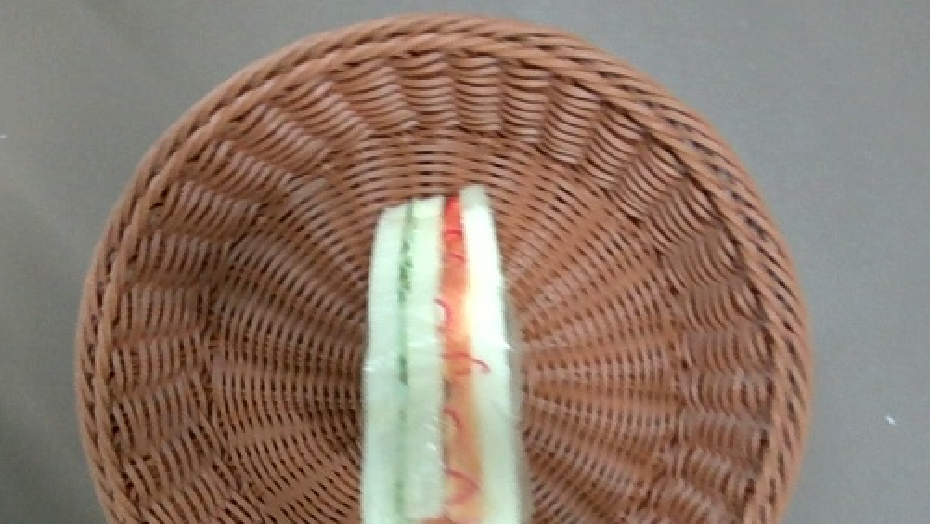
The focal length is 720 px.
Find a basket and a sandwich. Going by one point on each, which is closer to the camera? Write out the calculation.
Basket: pixel (238, 353), depth ≈ 32.7 cm
Sandwich: pixel (444, 381), depth ≈ 24.2 cm
Compare the depths: 24.2 < 32.7
Closer to the camera: sandwich
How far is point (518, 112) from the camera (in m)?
0.293
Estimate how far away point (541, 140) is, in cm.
30.6
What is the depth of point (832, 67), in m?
0.315
